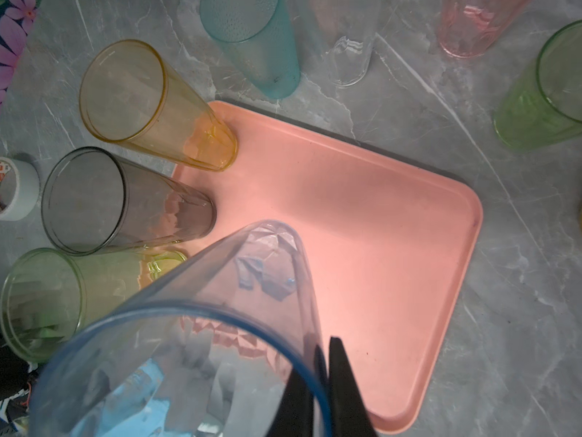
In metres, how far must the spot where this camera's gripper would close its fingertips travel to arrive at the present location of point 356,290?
0.20

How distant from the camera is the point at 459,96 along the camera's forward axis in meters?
0.27

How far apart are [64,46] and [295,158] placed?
1.456 feet

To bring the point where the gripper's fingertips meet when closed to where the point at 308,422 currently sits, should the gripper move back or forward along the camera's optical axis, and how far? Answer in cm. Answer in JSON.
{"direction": "back", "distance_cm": 3.5}

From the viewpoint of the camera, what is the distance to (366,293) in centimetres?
28.2

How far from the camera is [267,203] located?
322 mm

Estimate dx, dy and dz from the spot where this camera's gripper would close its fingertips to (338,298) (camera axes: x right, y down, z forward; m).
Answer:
(0.049, 0.041, 0.195)

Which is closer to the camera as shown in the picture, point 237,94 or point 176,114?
point 176,114

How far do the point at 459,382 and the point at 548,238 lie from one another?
0.17m

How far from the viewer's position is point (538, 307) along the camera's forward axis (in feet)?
0.77

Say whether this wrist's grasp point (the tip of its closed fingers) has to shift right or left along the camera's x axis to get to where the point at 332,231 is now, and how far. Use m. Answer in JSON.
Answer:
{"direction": "right", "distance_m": 0.043}

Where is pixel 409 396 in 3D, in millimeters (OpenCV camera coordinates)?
(130, 182, 261)

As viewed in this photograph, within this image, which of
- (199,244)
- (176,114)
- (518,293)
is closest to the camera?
(176,114)

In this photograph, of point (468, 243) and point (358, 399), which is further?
point (468, 243)

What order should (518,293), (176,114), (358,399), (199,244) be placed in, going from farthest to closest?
(199,244)
(518,293)
(176,114)
(358,399)

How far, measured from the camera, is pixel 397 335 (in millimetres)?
269

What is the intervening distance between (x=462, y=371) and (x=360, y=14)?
346mm

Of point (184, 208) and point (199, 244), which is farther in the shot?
point (199, 244)

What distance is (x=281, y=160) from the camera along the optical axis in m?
0.32

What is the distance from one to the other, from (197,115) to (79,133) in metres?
0.30

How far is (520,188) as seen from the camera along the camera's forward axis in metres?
0.24

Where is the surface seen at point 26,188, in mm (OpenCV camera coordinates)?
(-398, -44, 422)

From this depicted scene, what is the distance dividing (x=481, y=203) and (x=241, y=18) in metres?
0.29

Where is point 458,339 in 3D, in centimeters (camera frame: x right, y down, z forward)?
(18.4, 12.4, 25.4)

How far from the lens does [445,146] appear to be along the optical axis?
0.27 metres

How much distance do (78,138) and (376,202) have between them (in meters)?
0.47

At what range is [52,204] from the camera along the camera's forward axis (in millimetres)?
228
